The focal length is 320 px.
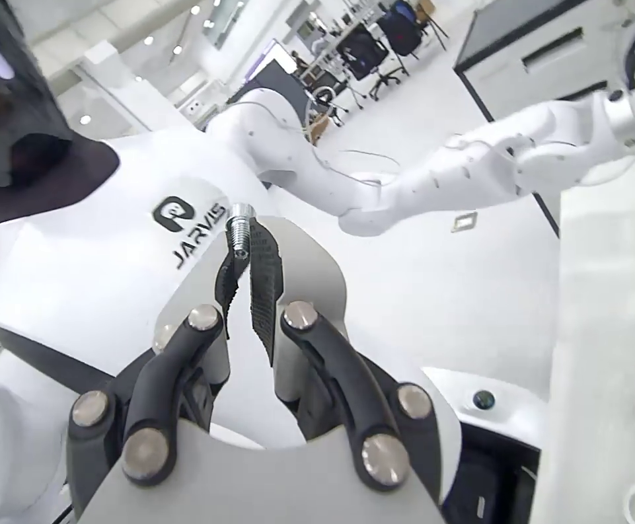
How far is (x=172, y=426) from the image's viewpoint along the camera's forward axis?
61 mm

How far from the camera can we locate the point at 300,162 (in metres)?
0.468

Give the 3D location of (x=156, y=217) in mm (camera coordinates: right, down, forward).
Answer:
(-137, -37, 251)

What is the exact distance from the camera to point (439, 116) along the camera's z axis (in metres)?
2.776

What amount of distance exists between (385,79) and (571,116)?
386.8 cm

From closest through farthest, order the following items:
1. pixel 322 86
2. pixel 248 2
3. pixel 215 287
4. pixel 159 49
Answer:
pixel 215 287 < pixel 322 86 < pixel 159 49 < pixel 248 2

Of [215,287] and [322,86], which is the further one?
[322,86]

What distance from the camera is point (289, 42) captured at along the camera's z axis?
18.760ft

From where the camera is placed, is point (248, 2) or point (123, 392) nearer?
point (123, 392)

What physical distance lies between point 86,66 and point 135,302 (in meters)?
5.266

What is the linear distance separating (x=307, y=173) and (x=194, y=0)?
6.259 m

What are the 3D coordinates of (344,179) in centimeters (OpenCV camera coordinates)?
(4.1, -14.1, 54.5)

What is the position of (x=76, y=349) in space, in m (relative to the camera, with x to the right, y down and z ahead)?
(-0.187, 0.069, 0.225)

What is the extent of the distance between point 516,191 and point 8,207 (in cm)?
58.4

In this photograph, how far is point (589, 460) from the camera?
369mm

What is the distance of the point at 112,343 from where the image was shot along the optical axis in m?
0.231

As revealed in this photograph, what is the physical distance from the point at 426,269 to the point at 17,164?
1.770m

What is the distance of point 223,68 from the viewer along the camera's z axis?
591.6cm

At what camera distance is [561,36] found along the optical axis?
24.35 inches

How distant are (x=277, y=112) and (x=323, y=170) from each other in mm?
125

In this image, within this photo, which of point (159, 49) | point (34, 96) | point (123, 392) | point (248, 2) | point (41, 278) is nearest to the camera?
point (123, 392)

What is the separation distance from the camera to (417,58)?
12.490 feet

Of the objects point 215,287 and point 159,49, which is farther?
point 159,49
